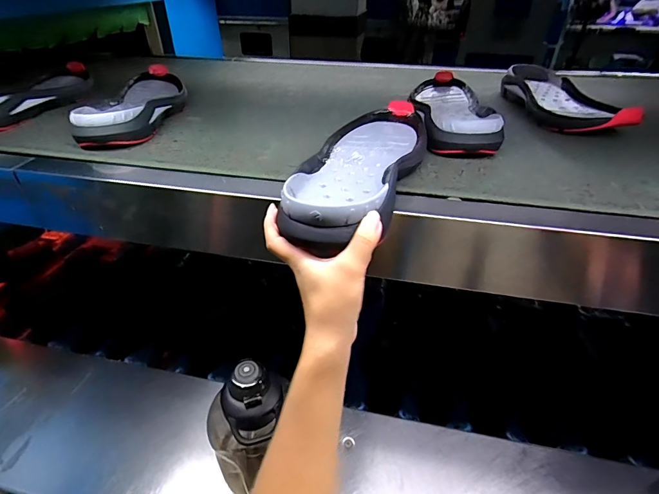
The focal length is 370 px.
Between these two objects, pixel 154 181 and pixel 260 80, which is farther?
pixel 260 80

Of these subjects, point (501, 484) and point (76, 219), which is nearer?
point (76, 219)

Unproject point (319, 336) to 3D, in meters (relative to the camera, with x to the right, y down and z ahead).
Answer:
(-0.008, 0.069, 0.286)

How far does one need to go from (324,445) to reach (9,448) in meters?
0.625

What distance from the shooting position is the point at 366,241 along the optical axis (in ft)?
0.979

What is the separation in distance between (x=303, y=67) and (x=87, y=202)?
0.664 metres

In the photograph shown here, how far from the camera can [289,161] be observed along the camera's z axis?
0.500 meters

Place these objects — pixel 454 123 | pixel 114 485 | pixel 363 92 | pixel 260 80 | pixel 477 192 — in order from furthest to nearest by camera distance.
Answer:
1. pixel 260 80
2. pixel 363 92
3. pixel 114 485
4. pixel 454 123
5. pixel 477 192

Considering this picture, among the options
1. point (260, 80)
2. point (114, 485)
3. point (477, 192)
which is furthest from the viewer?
point (260, 80)

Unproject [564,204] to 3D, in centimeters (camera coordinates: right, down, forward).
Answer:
(25.8, -4.6, 40.9)

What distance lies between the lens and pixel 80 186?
466 millimetres

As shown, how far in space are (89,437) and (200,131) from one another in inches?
21.09

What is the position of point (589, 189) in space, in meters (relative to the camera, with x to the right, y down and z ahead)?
(0.304, -0.067, 0.437)

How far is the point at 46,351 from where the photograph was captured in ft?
2.552

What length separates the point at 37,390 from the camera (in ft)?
2.243

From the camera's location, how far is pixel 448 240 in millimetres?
804

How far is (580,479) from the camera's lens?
56.5 cm

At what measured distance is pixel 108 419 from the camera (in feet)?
2.114

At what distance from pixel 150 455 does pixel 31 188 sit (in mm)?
437

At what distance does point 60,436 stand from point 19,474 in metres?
0.065

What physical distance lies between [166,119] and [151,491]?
0.584m

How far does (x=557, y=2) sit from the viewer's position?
7.051 ft
